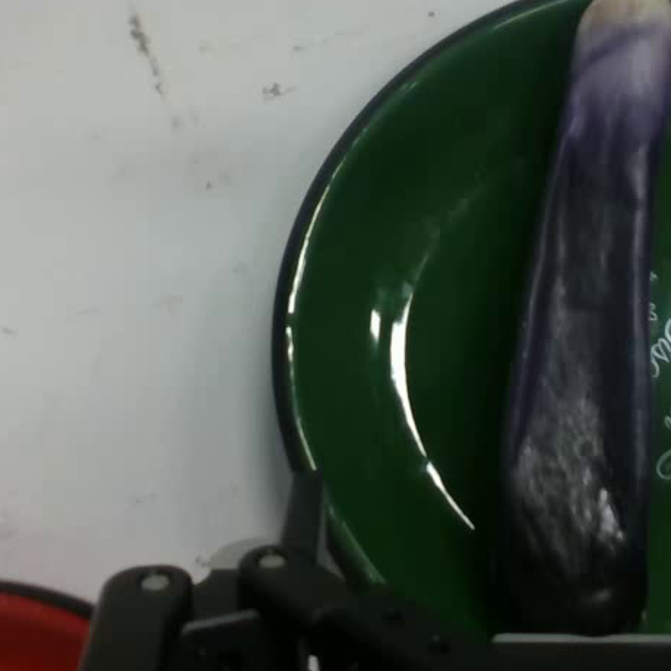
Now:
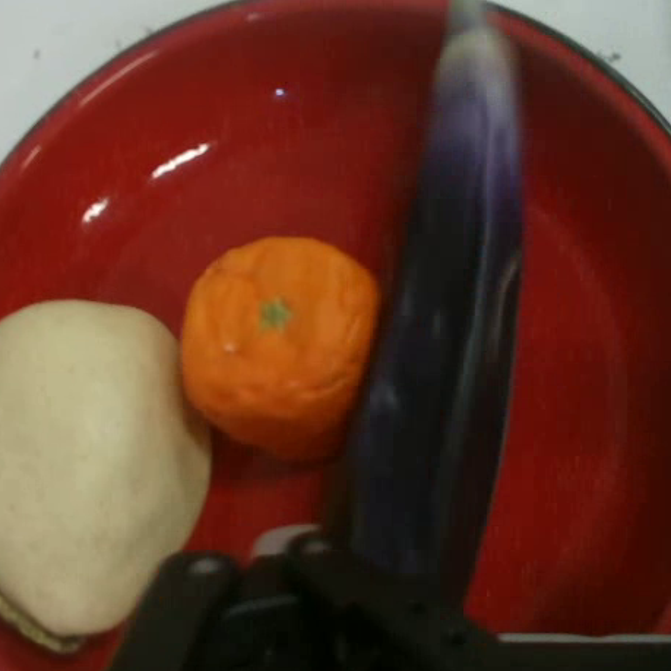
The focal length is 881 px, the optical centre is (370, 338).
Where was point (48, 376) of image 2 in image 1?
out of view
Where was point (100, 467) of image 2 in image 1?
out of view
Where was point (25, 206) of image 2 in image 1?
out of view
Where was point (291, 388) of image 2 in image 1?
out of view
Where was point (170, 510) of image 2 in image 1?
out of view
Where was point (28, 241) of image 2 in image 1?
out of view
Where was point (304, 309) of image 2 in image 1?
out of view
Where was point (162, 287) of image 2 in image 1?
out of view
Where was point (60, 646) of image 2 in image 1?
out of view
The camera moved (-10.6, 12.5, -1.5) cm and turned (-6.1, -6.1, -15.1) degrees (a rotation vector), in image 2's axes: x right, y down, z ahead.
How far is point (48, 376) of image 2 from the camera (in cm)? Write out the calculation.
Match in image 1: out of view, so can't triangulate
Estimated depth ≈ 22.3 cm
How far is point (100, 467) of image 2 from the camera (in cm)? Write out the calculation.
Match in image 1: out of view, so can't triangulate
Estimated depth ≈ 21.9 cm
